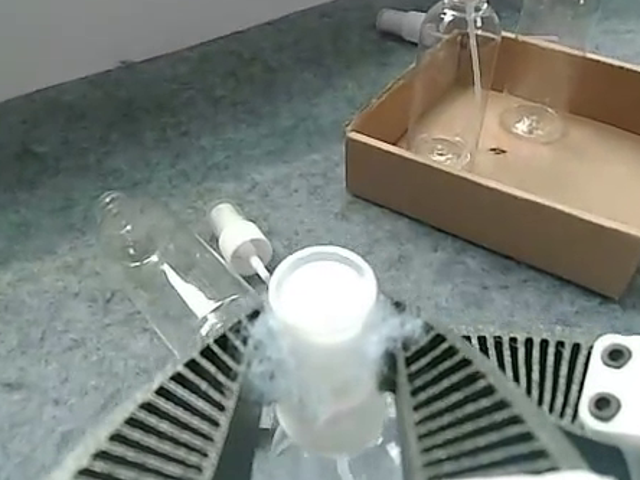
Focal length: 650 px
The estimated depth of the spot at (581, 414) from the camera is 12.3 centimetres.
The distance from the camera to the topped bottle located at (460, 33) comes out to 32.3 centimetres.
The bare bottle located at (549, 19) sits 36.7 centimetres from the camera.
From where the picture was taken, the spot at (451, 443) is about 8.6 centimetres away.
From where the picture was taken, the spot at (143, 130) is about 40.8 centimetres away.
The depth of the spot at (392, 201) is 34.6 centimetres.
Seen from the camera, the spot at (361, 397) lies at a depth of 10.6 centimetres.
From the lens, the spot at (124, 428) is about 8.9 centimetres away.
